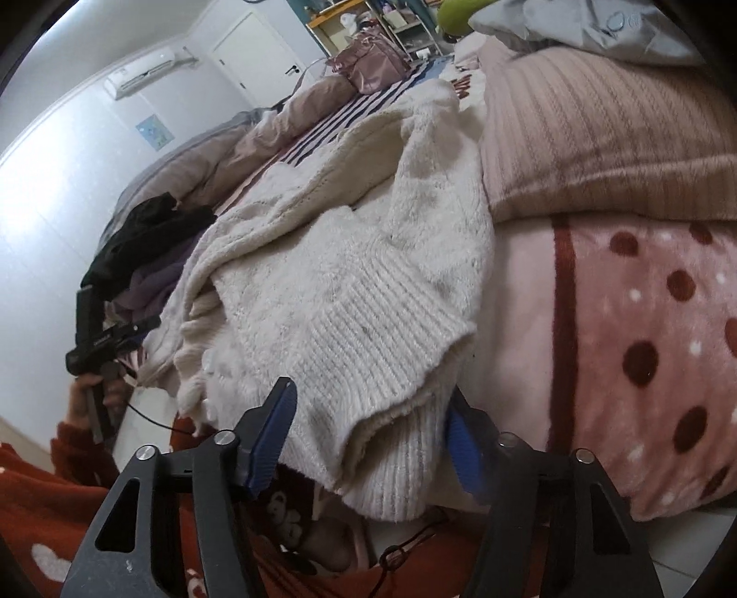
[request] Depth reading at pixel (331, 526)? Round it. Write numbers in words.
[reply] forty-seven centimetres
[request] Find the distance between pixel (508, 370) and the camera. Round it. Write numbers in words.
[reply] eleven centimetres
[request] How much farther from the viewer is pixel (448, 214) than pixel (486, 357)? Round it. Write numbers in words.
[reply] three centimetres
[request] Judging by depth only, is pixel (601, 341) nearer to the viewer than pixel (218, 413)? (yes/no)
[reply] yes
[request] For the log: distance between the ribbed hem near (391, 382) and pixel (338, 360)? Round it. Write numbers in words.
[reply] three centimetres
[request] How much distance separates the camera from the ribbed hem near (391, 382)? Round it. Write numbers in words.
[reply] ten centimetres
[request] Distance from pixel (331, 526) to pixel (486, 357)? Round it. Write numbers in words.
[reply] fifty-seven centimetres
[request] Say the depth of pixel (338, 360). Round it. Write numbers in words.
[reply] twelve centimetres
